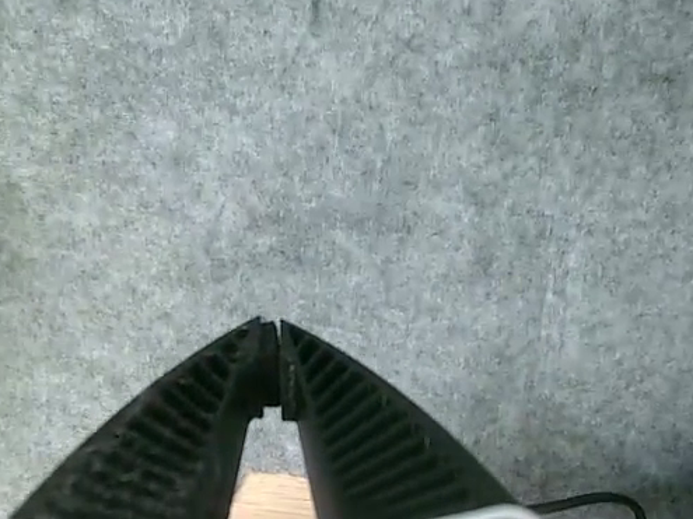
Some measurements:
**Of the spot at column 403, row 463 and the spot at column 492, row 413, which lies nearer to the camera?**
The spot at column 403, row 463

**what is distance of the spot at column 667, row 384 to the camera
(Unit: millimetres)**
244 millimetres

**Tell me how far into the scene the spot at column 668, row 460 sits, measured from the camera. (Unit: millimetres)**
252 millimetres

**Guess how far the spot at column 244, row 105 is from the lens. (Unit: millimetres)**
225 millimetres

**i need the depth for the spot at column 657, row 136
(Unit: millimetres)**
221 millimetres

**Checking: how far is the spot at column 492, row 413 from the spot at column 403, row 463, in millimetres?**
166 millimetres

**How far into the scene is the spot at column 532, row 104, counting from the camera, in millimetres?**
220 millimetres

